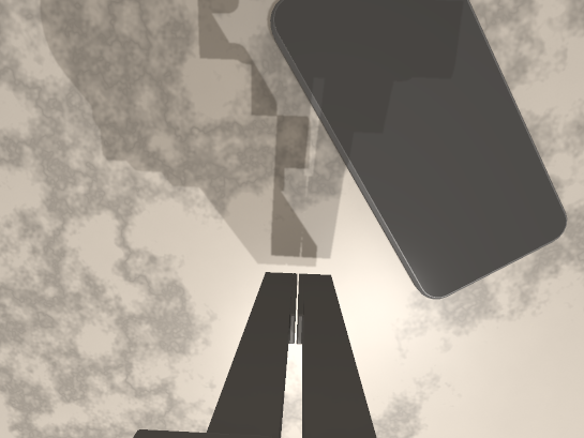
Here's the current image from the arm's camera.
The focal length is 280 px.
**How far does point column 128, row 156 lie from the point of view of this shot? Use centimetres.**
14.5 centimeters

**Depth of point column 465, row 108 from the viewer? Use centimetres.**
12.6 centimeters

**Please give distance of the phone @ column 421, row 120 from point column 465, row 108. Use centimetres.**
1.9 centimeters

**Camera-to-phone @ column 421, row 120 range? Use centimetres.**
12.8 centimeters

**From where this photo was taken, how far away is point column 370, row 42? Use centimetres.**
12.4 centimeters

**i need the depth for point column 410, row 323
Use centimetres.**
15.2 centimeters

